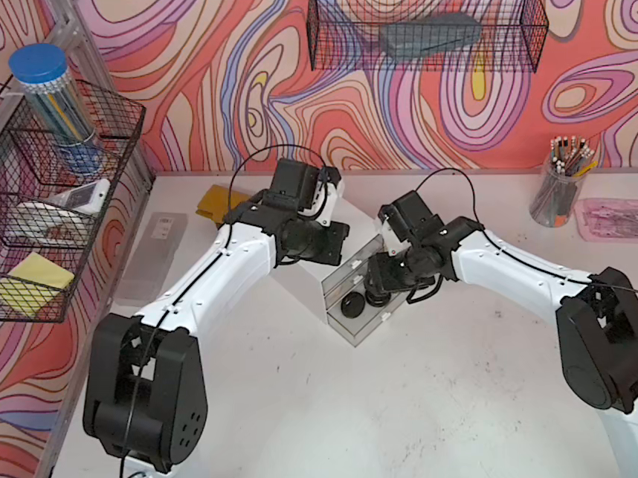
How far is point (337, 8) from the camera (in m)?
0.98
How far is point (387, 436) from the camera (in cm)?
86.8
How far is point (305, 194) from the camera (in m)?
0.73
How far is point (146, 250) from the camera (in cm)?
108.1
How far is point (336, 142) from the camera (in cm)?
119.7
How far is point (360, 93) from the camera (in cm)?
111.3
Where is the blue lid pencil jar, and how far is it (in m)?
(43, 71), 0.711 m
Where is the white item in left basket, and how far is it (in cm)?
(89, 198), 74.1 cm
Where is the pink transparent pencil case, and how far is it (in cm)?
(598, 220), 113.3 cm
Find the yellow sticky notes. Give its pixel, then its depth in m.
(34, 282), 0.639 m
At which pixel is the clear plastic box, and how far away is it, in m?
(165, 230), 1.090 m
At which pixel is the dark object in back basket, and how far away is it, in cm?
(446, 28), 89.2 cm
